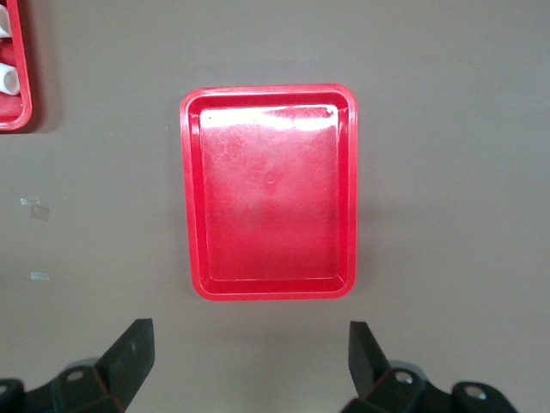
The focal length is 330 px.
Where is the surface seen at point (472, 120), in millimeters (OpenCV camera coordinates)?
(305, -137, 516)

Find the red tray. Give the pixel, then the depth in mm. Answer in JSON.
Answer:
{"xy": [267, 116], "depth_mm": 520}

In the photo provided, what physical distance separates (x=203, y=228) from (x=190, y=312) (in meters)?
0.157

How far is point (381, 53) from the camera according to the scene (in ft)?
1.650

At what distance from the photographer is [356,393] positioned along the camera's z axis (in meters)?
0.595

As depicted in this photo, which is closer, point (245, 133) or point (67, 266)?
point (245, 133)

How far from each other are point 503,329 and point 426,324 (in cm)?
13.3

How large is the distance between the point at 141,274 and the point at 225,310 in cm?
15.7

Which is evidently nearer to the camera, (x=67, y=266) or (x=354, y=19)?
(x=354, y=19)

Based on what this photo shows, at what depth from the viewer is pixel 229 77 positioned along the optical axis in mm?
514

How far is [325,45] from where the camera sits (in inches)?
19.79

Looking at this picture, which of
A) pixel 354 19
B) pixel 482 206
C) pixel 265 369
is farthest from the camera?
pixel 265 369

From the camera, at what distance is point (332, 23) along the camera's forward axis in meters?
0.498

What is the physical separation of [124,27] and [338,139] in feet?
1.221

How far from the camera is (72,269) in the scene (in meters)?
0.570

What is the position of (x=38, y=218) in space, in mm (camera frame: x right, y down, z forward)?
(-404, 19, 557)

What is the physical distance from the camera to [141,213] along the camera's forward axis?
0.551 meters

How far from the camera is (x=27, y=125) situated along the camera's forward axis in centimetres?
53.2
